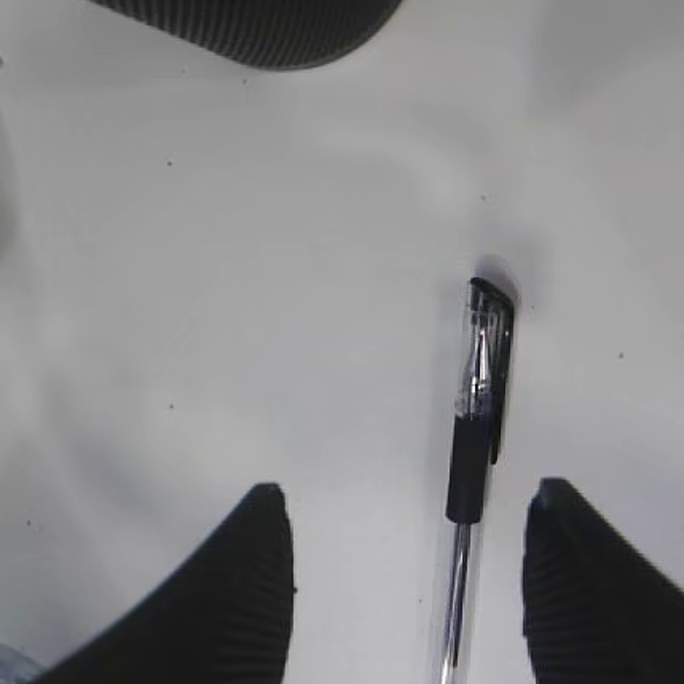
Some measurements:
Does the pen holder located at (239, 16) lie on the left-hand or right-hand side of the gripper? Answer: left
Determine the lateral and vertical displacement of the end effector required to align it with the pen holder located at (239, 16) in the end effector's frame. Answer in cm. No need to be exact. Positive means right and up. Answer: (-3, 7)
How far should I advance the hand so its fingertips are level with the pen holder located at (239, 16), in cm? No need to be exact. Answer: 8
